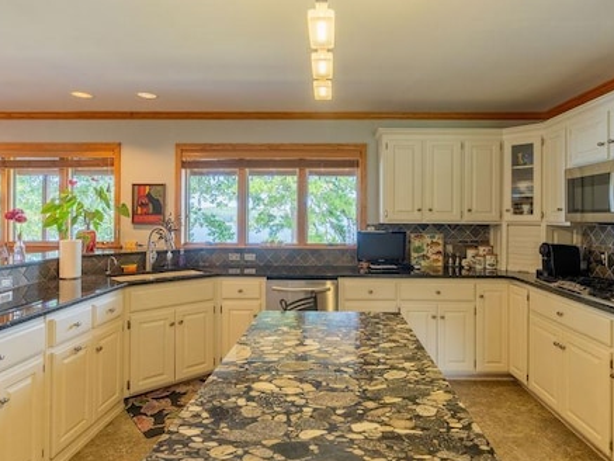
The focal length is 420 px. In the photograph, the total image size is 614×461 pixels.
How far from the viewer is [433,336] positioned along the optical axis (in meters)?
3.60

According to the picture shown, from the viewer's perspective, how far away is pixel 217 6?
84.1 inches

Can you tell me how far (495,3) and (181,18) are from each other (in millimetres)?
1633

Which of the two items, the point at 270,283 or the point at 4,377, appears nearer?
the point at 4,377

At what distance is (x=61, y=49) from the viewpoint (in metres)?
2.75

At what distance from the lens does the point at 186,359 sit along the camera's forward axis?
3558 mm

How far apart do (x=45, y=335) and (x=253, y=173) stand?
2519mm

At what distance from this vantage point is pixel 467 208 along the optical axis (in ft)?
12.7

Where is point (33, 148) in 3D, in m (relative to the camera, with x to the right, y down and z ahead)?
(-2.79, -0.85, 4.43)

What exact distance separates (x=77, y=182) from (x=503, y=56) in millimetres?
4081

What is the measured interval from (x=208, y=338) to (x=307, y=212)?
5.01ft

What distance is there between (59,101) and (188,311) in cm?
232

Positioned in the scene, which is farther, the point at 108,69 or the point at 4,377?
the point at 108,69

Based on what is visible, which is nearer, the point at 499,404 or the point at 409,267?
the point at 499,404

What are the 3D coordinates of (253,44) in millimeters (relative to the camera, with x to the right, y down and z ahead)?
(-326, -1153, 2594)

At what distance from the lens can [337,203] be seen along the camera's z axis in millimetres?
4338

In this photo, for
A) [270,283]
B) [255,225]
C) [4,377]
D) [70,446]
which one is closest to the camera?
[4,377]

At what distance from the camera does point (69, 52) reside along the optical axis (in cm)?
280

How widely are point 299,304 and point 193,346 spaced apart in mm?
1039

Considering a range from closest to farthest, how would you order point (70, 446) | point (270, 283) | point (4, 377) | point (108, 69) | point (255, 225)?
point (4, 377) → point (70, 446) → point (108, 69) → point (270, 283) → point (255, 225)

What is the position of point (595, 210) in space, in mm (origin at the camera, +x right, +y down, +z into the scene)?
(2038, -145, 2893)

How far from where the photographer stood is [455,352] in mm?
3601

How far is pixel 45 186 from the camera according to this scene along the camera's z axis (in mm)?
4535
